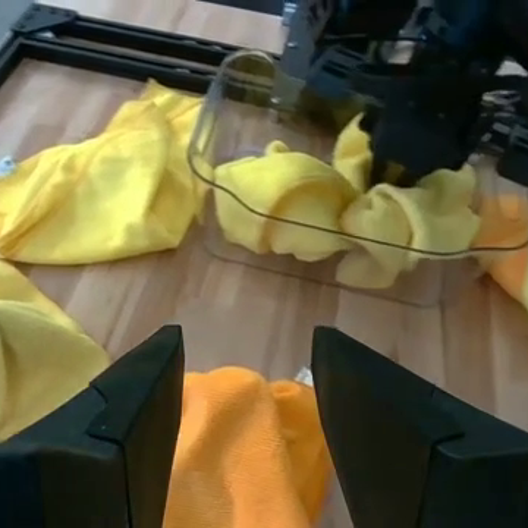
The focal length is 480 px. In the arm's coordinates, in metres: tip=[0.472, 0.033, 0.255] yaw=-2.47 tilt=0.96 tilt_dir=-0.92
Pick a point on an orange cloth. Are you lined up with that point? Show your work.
Orange cloth: pixel (251, 474)
Spot straight below the gripper: (222, 501)
Error right in the picture ≈ 0.017 m
Error up in the picture ≈ 0.013 m
Picture right, in the arm's axes = (cos(yaw), sin(yaw)) = (cos(-2.47), sin(-2.47)) = (-0.783, -0.622)
Picture up, in the arm's axes = (-sin(yaw), cos(yaw)) = (0.622, -0.783)
Move = error right × picture right + error up × picture up = 0.017 × (-0.783, -0.622) + 0.013 × (0.622, -0.783) = (-0.005, -0.021) m
New position = tip + move = (0.472, 0.033) + (-0.005, -0.021) = (0.467, 0.012) m
Length of the move = √((-0.005)² + (-0.021)²) = 0.022 m
Lined up (within 0.02 m)? 0.022 ≥ 0.02, so no
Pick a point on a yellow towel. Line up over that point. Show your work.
Yellow towel: pixel (94, 203)
Spot straight below the gripper: (222, 501)
Error right in the picture ≈ -0.111 m
Error up in the picture ≈ 0.249 m
Picture right, in the arm's axes = (cos(yaw), sin(yaw)) = (cos(-2.47), sin(-2.47)) = (-0.783, -0.622)
Picture up, in the arm's axes = (-sin(yaw), cos(yaw)) = (0.622, -0.783)
Move = error right × picture right + error up × picture up = -0.111 × (-0.783, -0.622) + 0.249 × (0.622, -0.783) = (0.242, -0.126) m
New position = tip + move = (0.472, 0.033) + (0.242, -0.126) = (0.714, -0.093) m
Length of the move = √(0.242² + (-0.126)²) = 0.273 m
Lined up before the move (within 0.02 m)? 0.273 ≥ 0.02, so no
